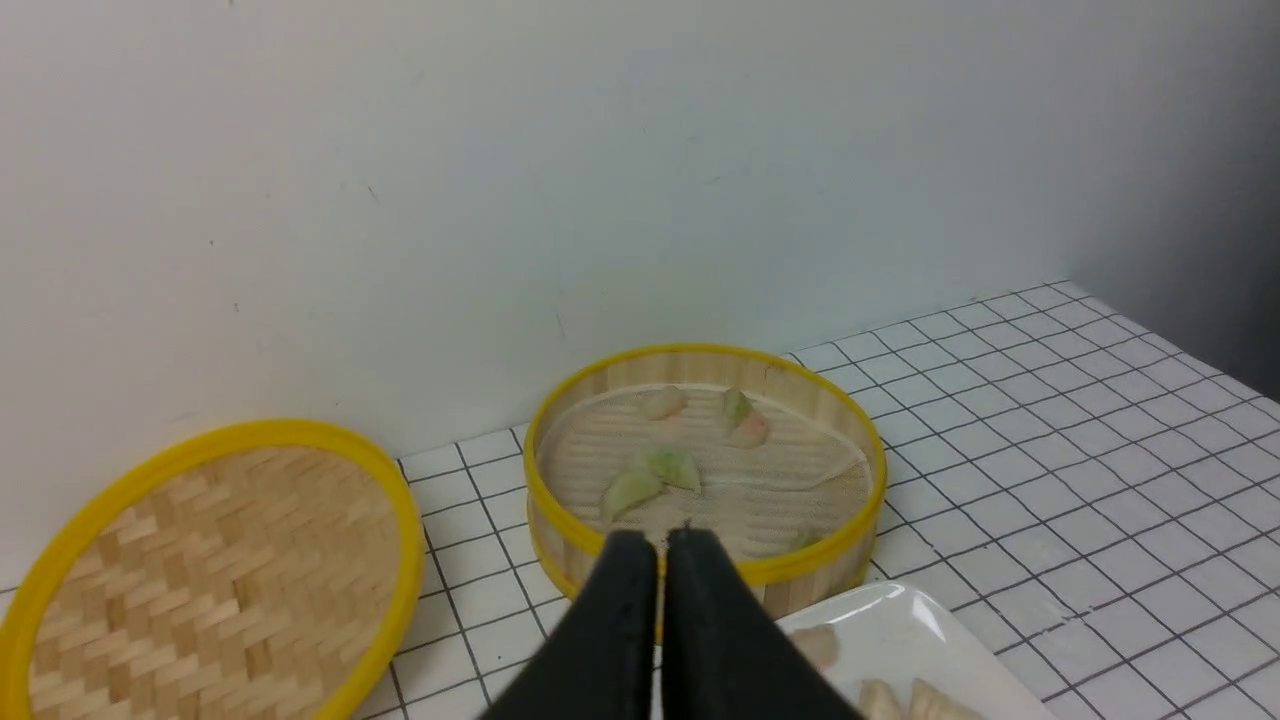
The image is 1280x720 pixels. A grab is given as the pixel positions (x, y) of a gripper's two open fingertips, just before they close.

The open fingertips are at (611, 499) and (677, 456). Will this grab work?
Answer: No

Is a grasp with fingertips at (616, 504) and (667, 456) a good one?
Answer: No

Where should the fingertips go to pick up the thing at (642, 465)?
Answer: [[610, 452], [672, 510]]

